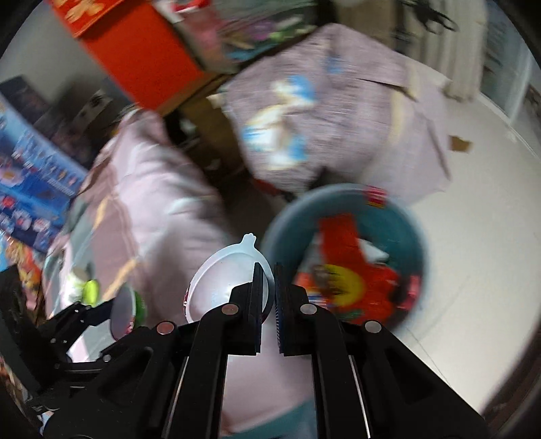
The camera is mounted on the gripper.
[request] depth check: pixel column 170, row 307 beyond pixel column 271, row 279? (Y/N)
[reply] Y
[request] depth check: pixel column 390, row 225 beyond pixel column 209, row 249? (Y/N)
[reply] Y
[request] depth check: pixel column 278, row 43 beyond pixel column 430, row 253? (Y/N)
[reply] Y
[request] What's the camera depth reading for pixel column 151, row 191? Reply in plain English.
[reply] Looking through the camera, pixel column 151, row 191 is about 29.6 cm away.
